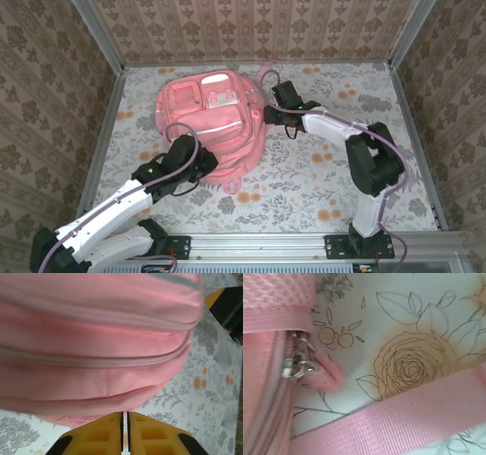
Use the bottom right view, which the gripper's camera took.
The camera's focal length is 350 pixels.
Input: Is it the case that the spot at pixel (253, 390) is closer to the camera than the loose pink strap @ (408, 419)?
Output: Yes.
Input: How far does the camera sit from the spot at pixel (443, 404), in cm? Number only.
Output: 17.2
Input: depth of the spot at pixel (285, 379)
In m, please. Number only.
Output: 0.135
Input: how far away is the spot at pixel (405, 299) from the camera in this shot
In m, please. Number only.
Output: 0.182
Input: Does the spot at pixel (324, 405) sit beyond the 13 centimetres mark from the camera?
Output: Yes.
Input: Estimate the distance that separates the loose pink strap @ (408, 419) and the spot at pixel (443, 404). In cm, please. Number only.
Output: 1.8
